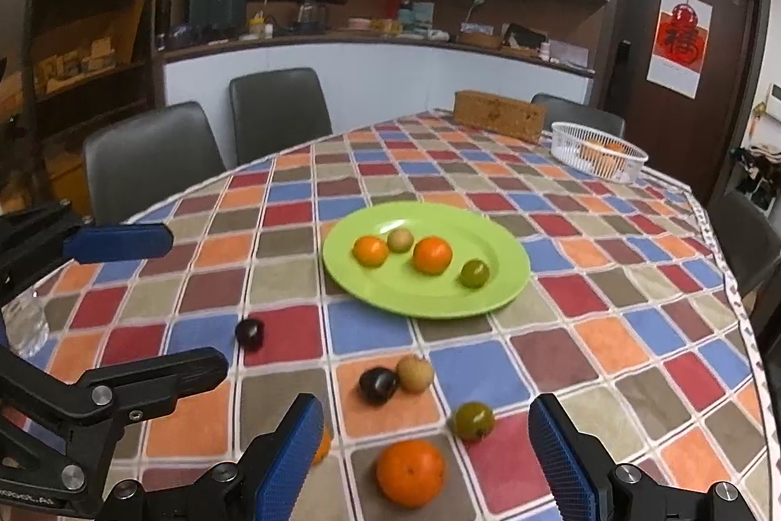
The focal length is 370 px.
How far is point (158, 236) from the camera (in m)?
0.14
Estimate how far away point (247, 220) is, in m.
0.45
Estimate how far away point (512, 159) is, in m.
0.77
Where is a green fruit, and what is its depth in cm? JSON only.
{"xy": [473, 420], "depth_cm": 23.3}
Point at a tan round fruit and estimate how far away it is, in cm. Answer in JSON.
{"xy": [416, 374], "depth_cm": 26.1}
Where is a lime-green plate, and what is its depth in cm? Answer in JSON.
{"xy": [499, 299], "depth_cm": 34.0}
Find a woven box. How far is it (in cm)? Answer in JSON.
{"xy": [499, 115], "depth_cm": 92.5}
